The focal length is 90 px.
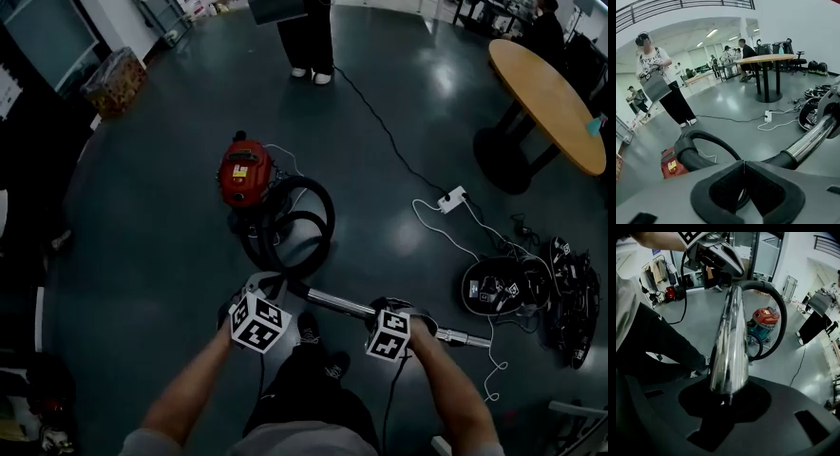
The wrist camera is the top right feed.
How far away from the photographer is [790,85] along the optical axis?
1.86 meters

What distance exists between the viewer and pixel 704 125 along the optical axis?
1553mm

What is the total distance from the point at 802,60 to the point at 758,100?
7.642 feet

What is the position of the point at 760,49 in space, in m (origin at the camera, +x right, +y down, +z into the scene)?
(1.193, -2.497, 3.161)

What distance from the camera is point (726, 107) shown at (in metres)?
1.82

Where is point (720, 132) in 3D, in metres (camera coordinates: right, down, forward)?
(-0.102, 0.286, 1.291)

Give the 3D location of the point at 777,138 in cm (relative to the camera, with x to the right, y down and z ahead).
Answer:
(54.7, 29.8, 93.6)

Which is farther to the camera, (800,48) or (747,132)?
(800,48)

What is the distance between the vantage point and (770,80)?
2400 millimetres

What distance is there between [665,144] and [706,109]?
3.435 feet

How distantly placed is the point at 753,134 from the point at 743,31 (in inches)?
154.50

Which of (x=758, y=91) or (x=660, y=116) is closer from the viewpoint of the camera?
(x=758, y=91)

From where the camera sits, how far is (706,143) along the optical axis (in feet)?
3.93

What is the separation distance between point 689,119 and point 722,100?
82.7cm

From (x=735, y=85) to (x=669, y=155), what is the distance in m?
2.53

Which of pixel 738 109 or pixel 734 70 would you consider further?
pixel 734 70

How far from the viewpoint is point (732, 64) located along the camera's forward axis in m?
3.54

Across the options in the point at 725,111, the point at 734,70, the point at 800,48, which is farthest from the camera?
the point at 734,70

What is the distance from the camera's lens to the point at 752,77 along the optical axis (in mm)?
2942

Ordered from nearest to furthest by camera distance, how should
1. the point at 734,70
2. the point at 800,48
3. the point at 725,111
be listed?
the point at 725,111 → the point at 800,48 → the point at 734,70

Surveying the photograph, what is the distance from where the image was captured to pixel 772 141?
0.92m

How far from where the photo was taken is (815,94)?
1.17 meters

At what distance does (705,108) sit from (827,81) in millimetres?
3246
